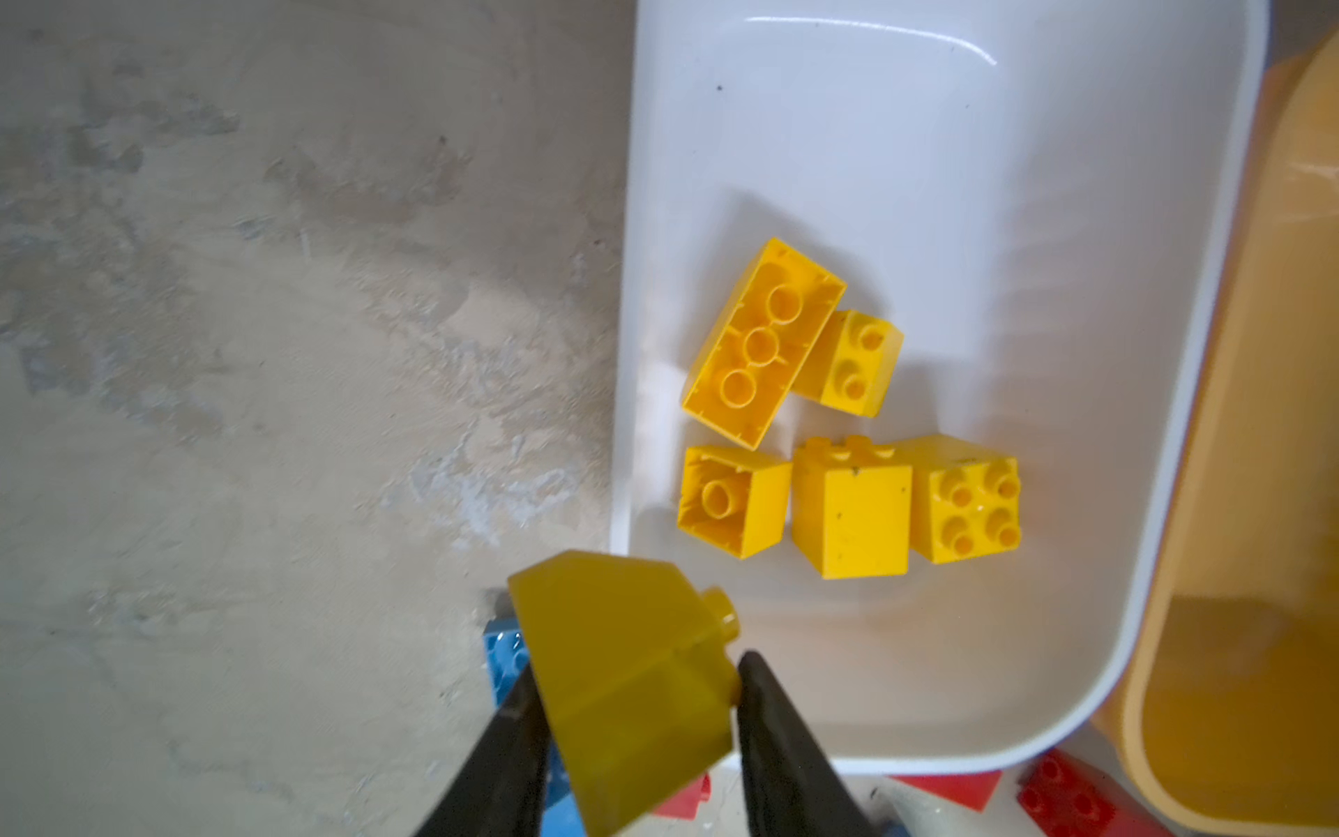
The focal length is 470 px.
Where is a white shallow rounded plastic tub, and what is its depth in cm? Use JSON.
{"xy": [992, 158], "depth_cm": 17.9}
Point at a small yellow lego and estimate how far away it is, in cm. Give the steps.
Pixel: (778, 309)
Endpoints: (717, 319), (802, 366)
Size in the image = √((802 - 717)² + (366 - 319)²) = 97 px
True size ≈ 3.4 cm
Distance from the camera = focal length × true size / size in the image = 470 × 3.4 / 97 = 16.5 cm
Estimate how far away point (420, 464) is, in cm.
18.9
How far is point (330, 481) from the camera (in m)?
0.188
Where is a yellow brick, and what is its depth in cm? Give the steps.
Pixel: (844, 379)
Endpoints: (813, 348), (891, 376)
Size in the image = √((891 - 813)² + (376 - 348)²) = 83 px
True size ≈ 3.1 cm
Distance from the camera = focal length × true size / size in the image = 470 × 3.1 / 83 = 17.6 cm
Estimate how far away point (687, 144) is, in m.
0.174
